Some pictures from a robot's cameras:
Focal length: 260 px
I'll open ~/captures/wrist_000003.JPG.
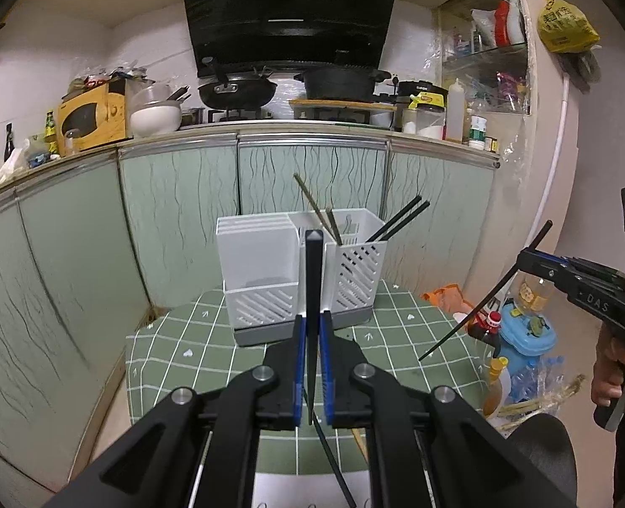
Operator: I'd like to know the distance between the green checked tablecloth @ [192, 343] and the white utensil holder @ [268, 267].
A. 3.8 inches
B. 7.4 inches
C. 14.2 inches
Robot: B
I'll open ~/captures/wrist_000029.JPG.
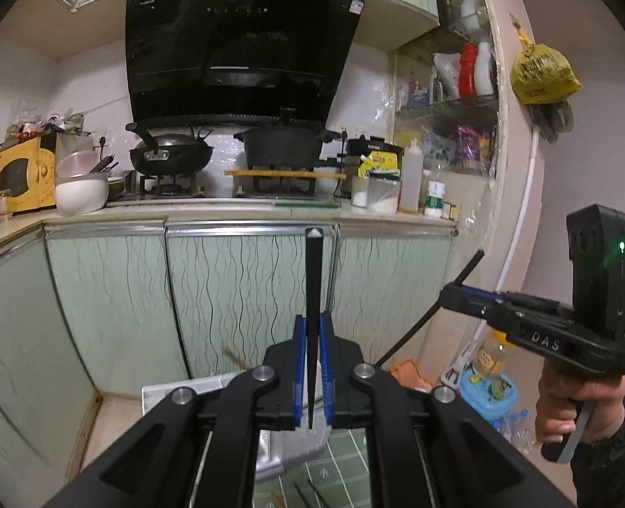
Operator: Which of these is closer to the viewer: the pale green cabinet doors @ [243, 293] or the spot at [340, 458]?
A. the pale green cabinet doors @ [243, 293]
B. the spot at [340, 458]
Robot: B
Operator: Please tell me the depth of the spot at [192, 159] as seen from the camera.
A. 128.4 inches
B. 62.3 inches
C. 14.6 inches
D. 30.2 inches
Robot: D
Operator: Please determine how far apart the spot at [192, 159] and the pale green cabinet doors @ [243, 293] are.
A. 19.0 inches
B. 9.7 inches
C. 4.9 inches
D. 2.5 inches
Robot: A
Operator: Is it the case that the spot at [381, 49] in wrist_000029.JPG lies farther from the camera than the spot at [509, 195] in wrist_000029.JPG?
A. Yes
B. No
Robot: A
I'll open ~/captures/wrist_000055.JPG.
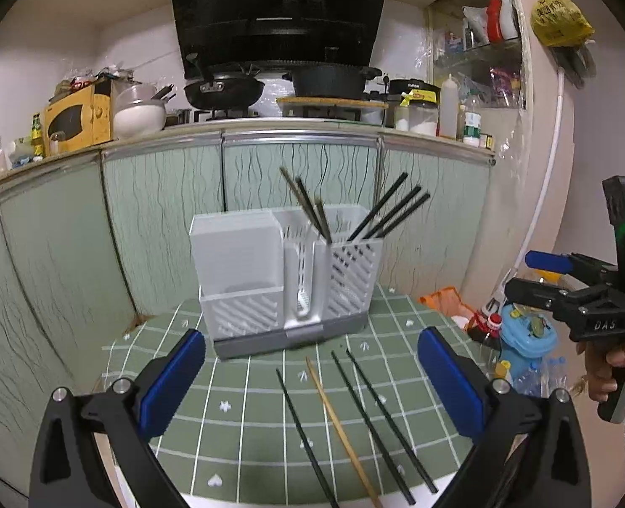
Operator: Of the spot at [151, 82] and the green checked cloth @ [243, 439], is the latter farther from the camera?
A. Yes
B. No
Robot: B
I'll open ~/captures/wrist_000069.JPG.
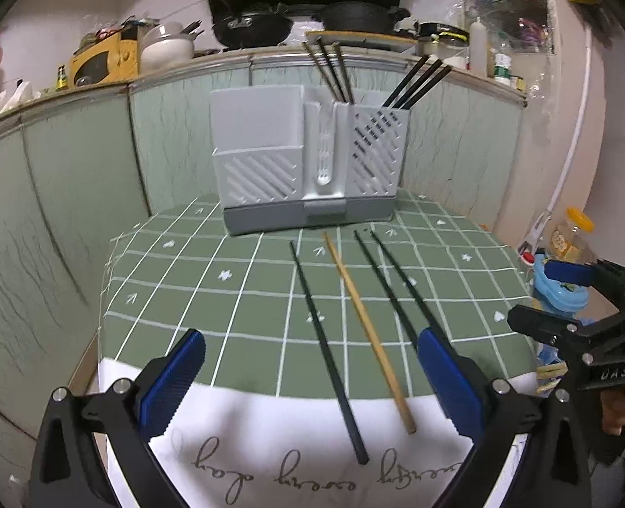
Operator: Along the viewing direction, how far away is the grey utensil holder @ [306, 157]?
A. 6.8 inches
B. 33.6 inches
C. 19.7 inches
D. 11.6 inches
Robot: D
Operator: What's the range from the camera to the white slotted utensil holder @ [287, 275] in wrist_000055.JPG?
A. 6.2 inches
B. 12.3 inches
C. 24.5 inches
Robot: B
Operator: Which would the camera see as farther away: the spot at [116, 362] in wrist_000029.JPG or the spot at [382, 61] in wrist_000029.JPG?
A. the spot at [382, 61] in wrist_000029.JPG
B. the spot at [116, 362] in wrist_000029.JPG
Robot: A
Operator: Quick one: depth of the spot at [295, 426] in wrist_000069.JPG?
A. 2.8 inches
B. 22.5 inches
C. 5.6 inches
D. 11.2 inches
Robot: C
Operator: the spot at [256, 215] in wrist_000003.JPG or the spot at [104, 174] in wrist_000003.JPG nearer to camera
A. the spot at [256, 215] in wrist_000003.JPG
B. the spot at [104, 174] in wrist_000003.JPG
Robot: A
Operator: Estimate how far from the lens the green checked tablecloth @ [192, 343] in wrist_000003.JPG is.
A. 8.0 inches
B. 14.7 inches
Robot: B
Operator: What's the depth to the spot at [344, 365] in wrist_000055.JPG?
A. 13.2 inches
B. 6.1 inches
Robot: A
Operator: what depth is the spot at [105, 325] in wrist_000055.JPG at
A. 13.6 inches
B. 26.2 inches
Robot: B
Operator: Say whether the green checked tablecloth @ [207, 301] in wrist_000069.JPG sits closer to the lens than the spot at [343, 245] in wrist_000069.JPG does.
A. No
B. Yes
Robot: B
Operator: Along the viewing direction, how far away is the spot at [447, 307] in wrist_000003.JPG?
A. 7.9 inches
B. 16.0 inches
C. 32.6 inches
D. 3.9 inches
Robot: C
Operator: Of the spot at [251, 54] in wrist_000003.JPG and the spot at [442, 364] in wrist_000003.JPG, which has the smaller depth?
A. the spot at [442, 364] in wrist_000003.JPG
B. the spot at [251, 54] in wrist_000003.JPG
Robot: A
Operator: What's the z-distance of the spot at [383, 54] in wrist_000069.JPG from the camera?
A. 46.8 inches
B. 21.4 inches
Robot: B
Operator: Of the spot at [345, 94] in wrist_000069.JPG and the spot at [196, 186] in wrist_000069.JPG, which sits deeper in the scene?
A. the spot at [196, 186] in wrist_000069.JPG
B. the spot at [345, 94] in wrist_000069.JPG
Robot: A
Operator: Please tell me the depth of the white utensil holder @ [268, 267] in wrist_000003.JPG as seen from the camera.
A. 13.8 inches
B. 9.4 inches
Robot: A
